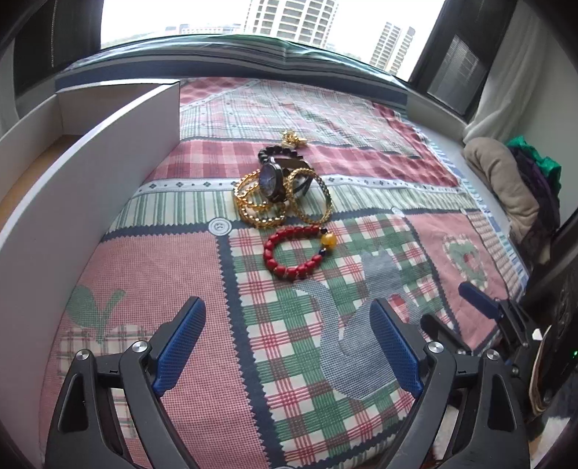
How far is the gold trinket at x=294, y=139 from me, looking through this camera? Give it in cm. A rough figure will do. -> Approximately 34 cm.
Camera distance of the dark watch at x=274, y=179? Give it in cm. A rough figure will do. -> Approximately 23 cm.
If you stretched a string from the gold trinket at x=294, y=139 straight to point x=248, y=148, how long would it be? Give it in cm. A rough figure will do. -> Approximately 8 cm.
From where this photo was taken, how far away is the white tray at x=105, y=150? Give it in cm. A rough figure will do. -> Approximately 14 cm.
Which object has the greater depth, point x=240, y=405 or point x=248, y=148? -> Point x=248, y=148.
